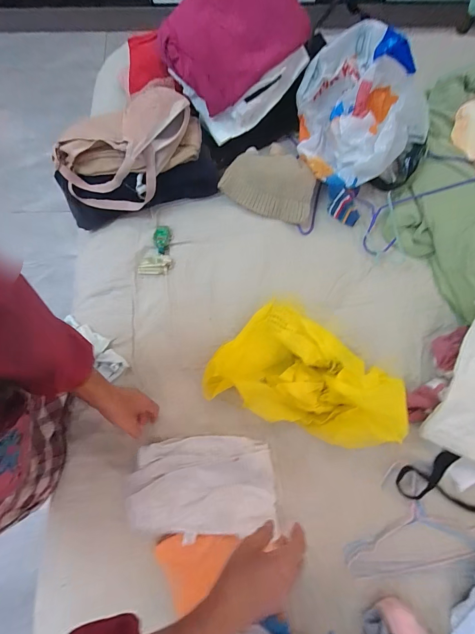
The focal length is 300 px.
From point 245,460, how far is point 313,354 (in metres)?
0.229

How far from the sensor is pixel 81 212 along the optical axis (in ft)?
2.099

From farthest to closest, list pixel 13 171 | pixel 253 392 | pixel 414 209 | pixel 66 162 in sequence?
pixel 13 171 → pixel 414 209 → pixel 66 162 → pixel 253 392

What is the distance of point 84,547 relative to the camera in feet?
1.760

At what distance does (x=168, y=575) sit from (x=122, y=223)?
68.7cm

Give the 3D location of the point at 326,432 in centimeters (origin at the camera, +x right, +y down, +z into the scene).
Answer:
(16.1, 20.8, 54.2)

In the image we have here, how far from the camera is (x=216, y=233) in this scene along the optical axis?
666 millimetres

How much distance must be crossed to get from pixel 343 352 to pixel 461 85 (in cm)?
70.5

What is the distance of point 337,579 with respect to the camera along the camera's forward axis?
0.524 meters

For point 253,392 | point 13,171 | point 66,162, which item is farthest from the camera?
point 13,171

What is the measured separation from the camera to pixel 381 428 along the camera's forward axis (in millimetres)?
480

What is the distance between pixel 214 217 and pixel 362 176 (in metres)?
0.326

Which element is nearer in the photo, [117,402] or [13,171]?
[117,402]

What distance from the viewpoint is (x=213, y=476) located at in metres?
0.536

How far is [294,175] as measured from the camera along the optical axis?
647 millimetres

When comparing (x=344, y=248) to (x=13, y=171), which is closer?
(x=344, y=248)

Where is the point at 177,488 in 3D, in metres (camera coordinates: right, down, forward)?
(-0.106, 0.301, 0.525)

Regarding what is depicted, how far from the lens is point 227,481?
535mm

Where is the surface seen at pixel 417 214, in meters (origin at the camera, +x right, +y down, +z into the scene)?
(0.397, -0.225, 0.657)

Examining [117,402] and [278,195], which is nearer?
[117,402]

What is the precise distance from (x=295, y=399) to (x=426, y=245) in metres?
0.462

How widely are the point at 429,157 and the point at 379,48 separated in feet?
0.794

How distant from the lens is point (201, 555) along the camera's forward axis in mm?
514
